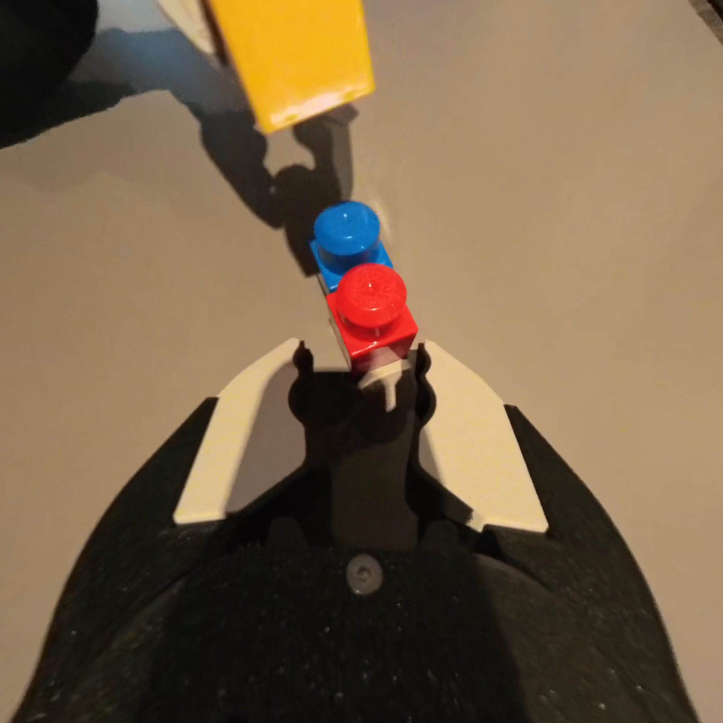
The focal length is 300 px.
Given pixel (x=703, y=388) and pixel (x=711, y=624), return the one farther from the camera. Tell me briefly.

That would be pixel (x=703, y=388).

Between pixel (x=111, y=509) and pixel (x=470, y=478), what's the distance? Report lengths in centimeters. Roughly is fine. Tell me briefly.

Approximately 7 centimetres.

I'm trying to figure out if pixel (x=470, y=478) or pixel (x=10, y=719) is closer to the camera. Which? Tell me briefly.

Pixel (x=470, y=478).

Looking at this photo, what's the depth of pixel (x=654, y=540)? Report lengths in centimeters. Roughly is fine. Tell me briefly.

Depth: 14 centimetres.

